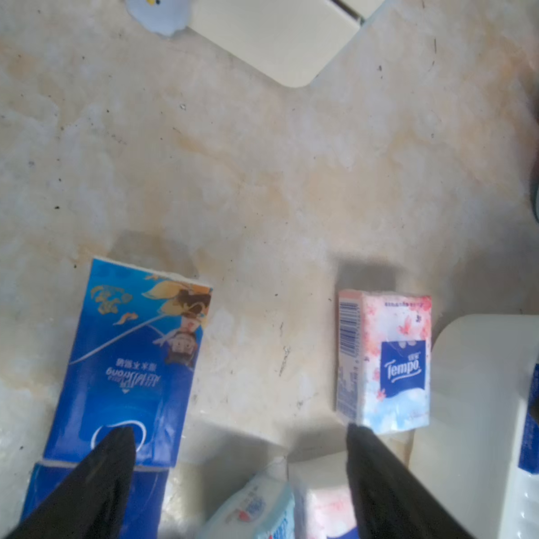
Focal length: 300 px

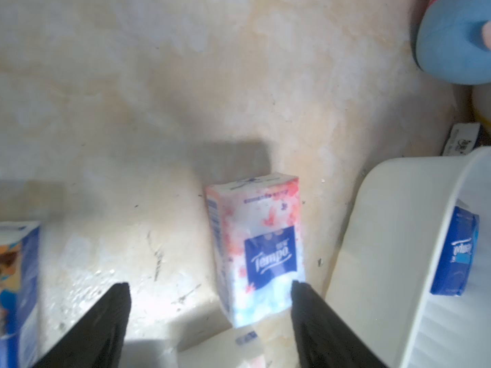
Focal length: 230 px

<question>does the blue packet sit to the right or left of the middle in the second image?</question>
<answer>right</answer>
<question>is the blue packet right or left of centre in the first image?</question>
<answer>left</answer>
